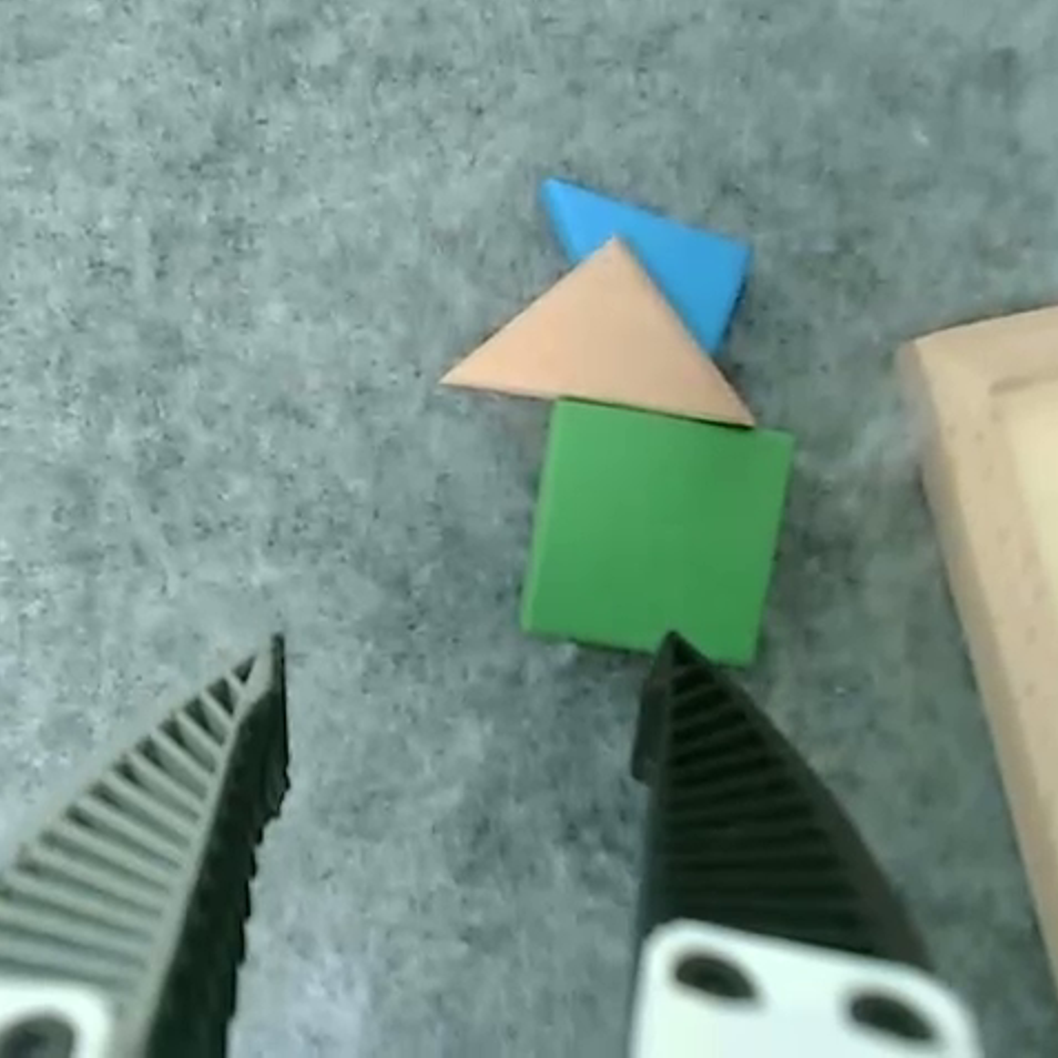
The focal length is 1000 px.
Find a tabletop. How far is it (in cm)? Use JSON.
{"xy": [25, 324], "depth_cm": 15.5}
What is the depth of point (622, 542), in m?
0.134
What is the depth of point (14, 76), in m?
0.158
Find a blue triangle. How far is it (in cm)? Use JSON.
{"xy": [679, 249], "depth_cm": 14.2}
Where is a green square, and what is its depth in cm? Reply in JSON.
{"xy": [662, 526], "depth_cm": 13.4}
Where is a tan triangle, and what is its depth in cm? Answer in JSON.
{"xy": [599, 338], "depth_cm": 13.4}
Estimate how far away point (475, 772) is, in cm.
14.5
